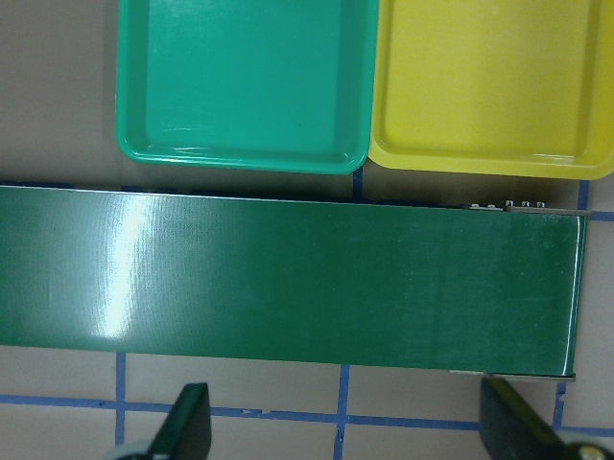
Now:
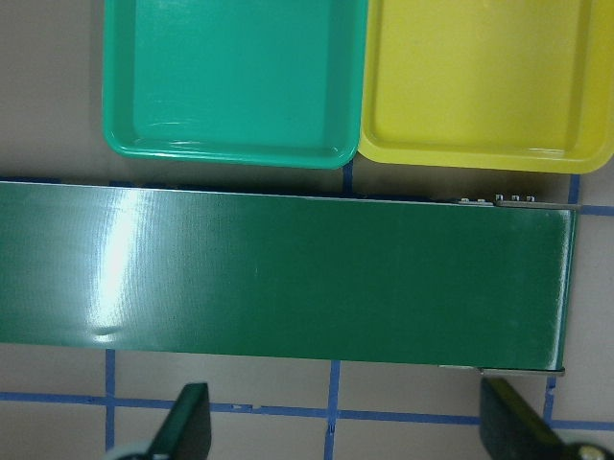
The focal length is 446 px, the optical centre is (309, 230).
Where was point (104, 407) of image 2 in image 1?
[114, 411]
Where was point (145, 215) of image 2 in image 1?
[154, 220]
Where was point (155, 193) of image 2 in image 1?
[164, 198]
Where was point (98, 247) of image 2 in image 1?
[111, 252]
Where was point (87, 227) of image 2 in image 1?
[101, 232]
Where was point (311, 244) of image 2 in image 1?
[322, 249]
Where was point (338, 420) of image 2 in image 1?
[347, 425]
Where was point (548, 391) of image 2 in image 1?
[558, 397]
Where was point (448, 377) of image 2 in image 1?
[457, 382]
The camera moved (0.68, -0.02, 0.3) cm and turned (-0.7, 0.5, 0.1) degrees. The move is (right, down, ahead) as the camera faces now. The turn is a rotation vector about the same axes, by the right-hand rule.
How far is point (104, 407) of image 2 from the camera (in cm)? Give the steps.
Same point in image 1: (114, 411)
Lens distortion: small
Corrected for the turn = (114, 411) rotated by (0.7, -0.5, -0.1) degrees = (111, 406)
Shift in x = 111 - 104 = 7 px, too small to triangulate
Estimated depth ~ 49.3 cm
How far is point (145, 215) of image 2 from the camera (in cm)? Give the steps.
Same point in image 1: (154, 220)
Lens distortion: small
Corrected for the turn = (154, 220) rotated by (0.7, -0.5, -0.1) degrees = (150, 215)
Shift in x = 150 - 145 = 5 px, too small to triangulate
Estimated depth ~ 40.5 cm
